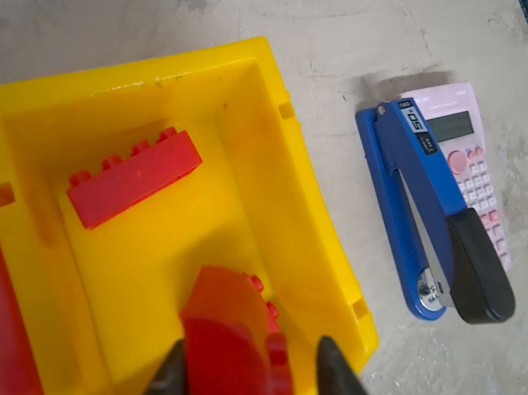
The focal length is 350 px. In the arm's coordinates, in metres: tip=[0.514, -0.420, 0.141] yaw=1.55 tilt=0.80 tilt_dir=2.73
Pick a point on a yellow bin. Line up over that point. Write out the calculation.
Yellow bin: at (102, 284)
Going straight down, the gripper lands at: (250, 353)
Offset right in the image ≈ -0.040 m
Offset up in the image ≈ 0.011 m
Image right, in the arm's axes = (cos(yaw), sin(yaw)) = (cos(1.55), sin(1.55)) = (0.021, 1.000)
Image up, in the arm's axes = (-sin(yaw), cos(yaw)) = (-1.000, 0.021)
Move = offset right × image right + offset up × image up = -0.040 × (0.021, 1.000) + 0.011 × (-1.000, 0.021) = (-0.012, -0.040) m
New position = tip + move = (0.514, -0.420) + (-0.012, -0.040) = (0.502, -0.460) m
Distance to move = √((-0.012)² + (-0.040)²) = 0.042 m
Already lined up (within 0.02 m)? 0.042 ≥ 0.02, so no
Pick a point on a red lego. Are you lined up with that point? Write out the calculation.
Red lego: at (105, 194)
Going straight down, the gripper lands at: (250, 353)
Offset right in the image ≈ -0.042 m
Offset up in the image ≈ 0.050 m
Image right, in the arm's axes = (cos(yaw), sin(yaw)) = (cos(1.55), sin(1.55)) = (0.021, 1.000)
Image up, in the arm's axes = (-sin(yaw), cos(yaw)) = (-1.000, 0.021)
Move = offset right × image right + offset up × image up = -0.042 × (0.021, 1.000) + 0.050 × (-1.000, 0.021) = (-0.051, -0.041) m
New position = tip + move = (0.514, -0.420) + (-0.051, -0.041) = (0.463, -0.461) m
Distance to move = √((-0.051)² + (-0.041)²) = 0.065 m
Lined up (within 0.02 m)? 0.065 ≥ 0.02, so no
